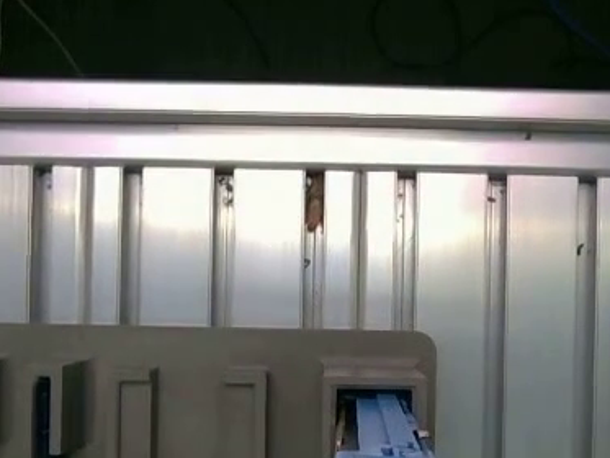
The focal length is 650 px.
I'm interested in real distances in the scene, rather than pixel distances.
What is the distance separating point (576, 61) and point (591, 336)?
972mm

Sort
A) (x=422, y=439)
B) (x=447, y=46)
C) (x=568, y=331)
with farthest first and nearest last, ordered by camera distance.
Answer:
1. (x=447, y=46)
2. (x=568, y=331)
3. (x=422, y=439)

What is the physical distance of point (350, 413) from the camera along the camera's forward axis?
0.223 m

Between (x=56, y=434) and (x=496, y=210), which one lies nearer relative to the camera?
(x=56, y=434)

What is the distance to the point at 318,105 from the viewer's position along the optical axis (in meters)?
0.289

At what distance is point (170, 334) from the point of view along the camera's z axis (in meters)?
0.275

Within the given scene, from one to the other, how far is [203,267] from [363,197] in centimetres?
7.6

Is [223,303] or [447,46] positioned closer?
[223,303]

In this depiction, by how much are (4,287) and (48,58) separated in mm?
993

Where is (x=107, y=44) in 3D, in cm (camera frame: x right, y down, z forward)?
(-33.9, -31.4, 117.1)

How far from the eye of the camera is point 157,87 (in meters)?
0.294

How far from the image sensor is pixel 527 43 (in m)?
1.126

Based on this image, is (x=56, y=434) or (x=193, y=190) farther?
(x=193, y=190)

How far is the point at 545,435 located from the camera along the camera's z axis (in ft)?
0.887

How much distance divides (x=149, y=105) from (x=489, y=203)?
0.510 ft

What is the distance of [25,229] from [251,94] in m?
0.115

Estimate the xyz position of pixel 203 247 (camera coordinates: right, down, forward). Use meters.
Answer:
(-0.044, 0.009, 0.287)

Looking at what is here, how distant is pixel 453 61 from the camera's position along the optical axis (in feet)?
3.707

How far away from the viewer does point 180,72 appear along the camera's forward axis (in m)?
1.159

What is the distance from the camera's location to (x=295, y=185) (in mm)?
288

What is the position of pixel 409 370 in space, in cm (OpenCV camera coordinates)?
(4.2, 5.7, 25.7)

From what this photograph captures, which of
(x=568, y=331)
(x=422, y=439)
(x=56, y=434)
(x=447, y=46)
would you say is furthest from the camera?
(x=447, y=46)

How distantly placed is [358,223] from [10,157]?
0.156 metres
